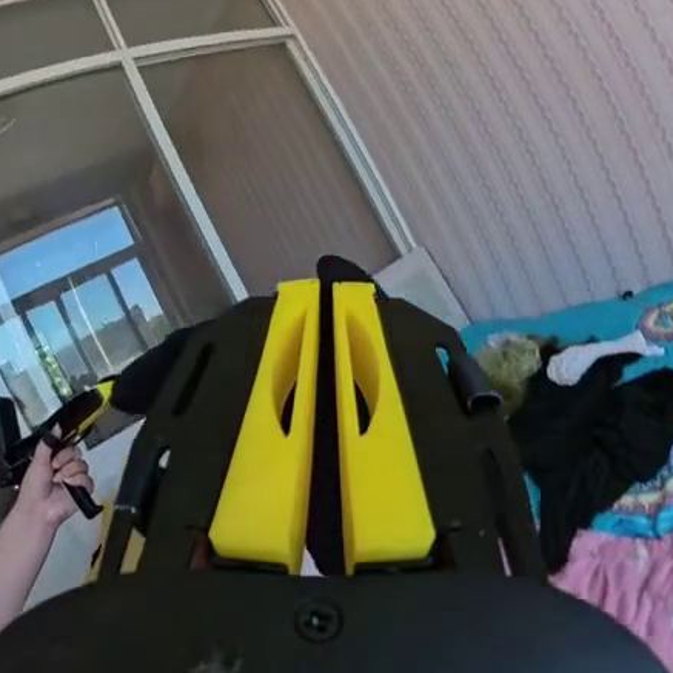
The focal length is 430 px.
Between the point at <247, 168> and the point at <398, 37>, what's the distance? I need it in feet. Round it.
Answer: 3ft
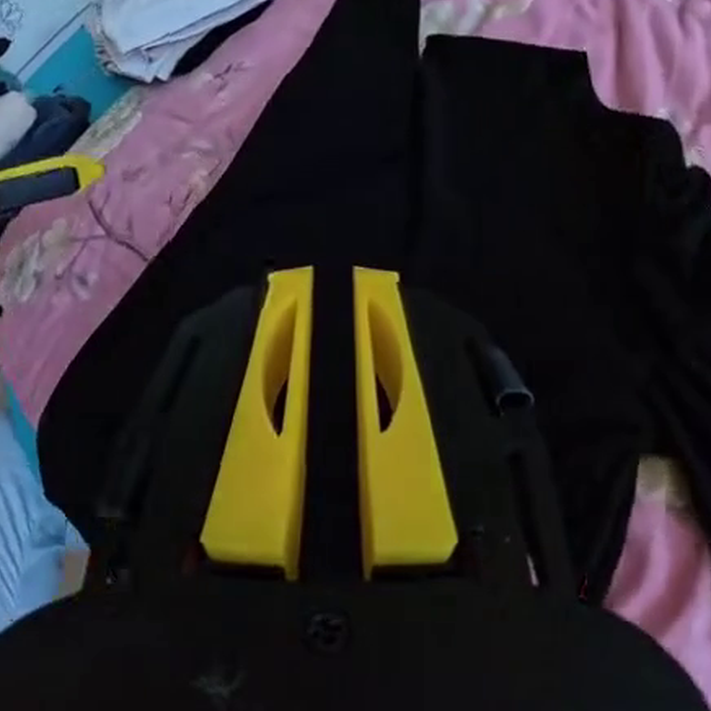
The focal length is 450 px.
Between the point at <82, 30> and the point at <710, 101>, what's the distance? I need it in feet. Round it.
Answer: 5ft
